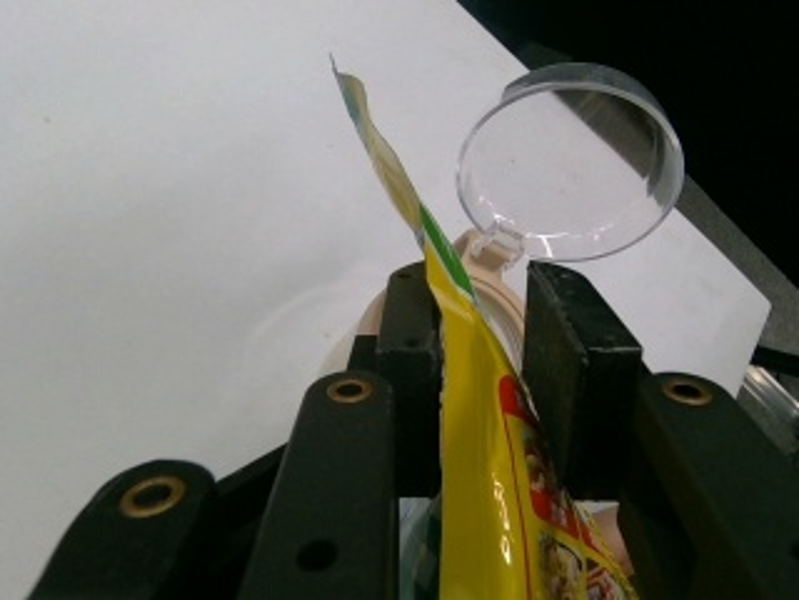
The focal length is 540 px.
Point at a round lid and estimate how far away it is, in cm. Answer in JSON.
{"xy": [553, 218], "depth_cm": 21.9}
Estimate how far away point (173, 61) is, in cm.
31.8
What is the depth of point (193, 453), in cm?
25.0
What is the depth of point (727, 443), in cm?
6.4
